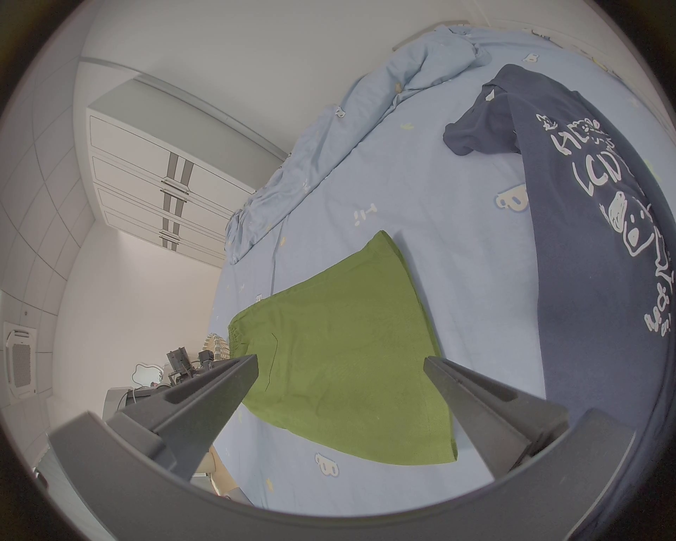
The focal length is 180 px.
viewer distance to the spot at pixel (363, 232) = 30 cm
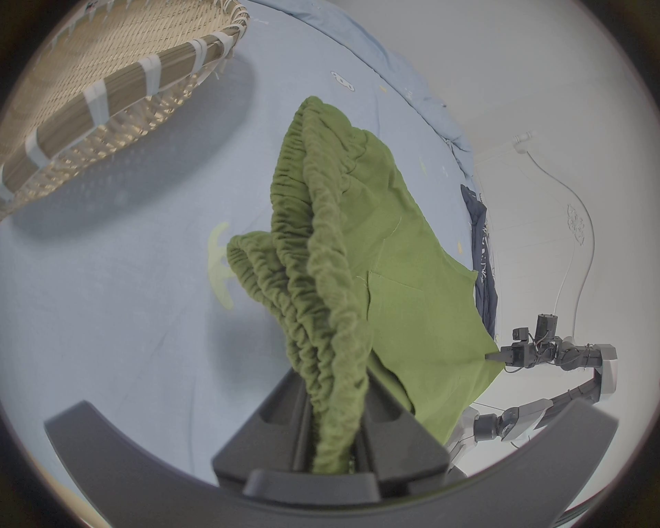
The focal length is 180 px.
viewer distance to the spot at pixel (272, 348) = 11 cm
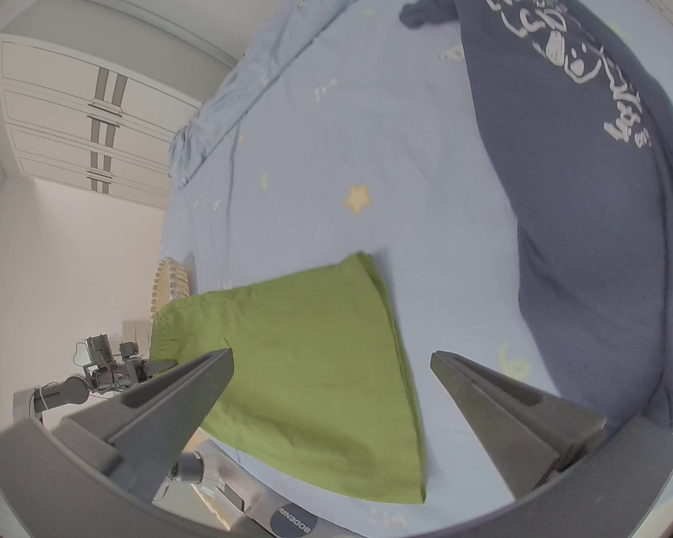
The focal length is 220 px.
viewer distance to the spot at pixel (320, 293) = 26 cm
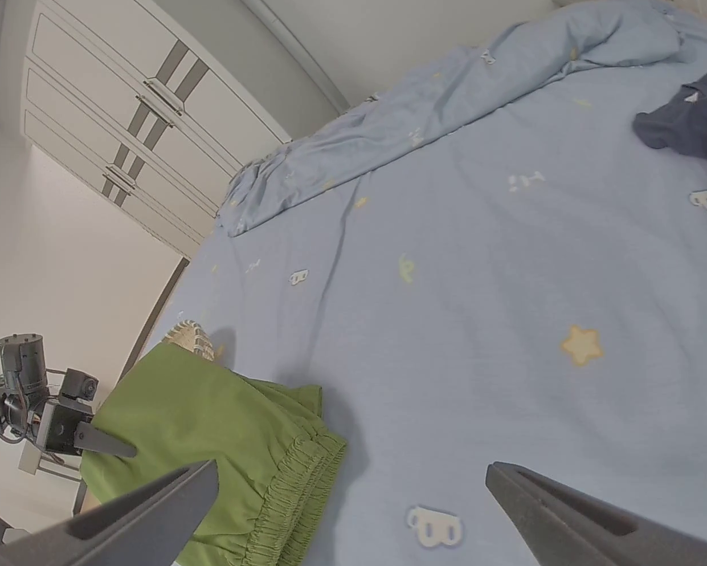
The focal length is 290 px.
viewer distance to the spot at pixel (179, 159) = 143 cm
